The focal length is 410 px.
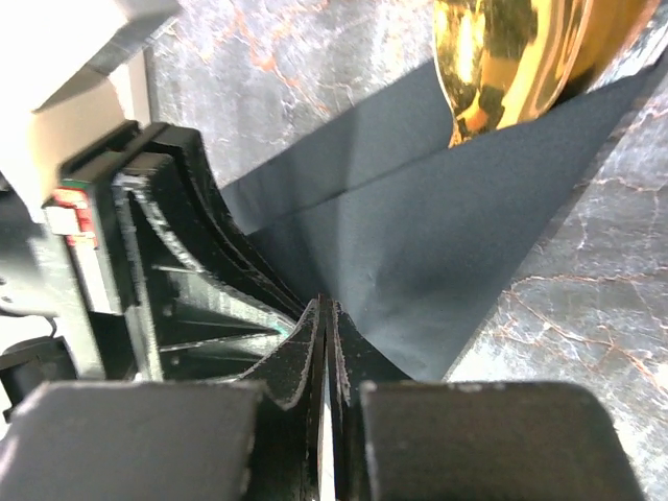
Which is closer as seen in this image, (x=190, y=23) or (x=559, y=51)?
(x=559, y=51)

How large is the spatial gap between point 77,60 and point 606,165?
0.13 meters

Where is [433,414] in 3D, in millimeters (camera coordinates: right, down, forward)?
(8, 13, 33)

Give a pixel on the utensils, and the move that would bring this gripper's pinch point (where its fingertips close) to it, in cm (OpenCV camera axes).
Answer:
[522, 64], offset (4.7, -6.5, -5.3)

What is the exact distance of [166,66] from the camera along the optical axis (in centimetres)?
23.0

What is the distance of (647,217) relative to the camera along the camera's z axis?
0.10 meters

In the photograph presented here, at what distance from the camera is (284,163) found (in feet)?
0.61

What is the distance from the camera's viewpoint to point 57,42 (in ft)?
0.33

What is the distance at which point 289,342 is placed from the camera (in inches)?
3.99

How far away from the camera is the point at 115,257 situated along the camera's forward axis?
0.427 ft

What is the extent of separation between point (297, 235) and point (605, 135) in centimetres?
13.0

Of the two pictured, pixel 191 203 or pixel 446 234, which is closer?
pixel 446 234

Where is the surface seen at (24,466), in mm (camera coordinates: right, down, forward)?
(-23, 16, 30)

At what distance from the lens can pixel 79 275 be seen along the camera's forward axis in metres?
0.13

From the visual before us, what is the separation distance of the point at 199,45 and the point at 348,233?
12.3 centimetres

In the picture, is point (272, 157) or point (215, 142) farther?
point (215, 142)

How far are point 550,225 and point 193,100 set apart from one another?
0.19 m

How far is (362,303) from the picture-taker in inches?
7.00
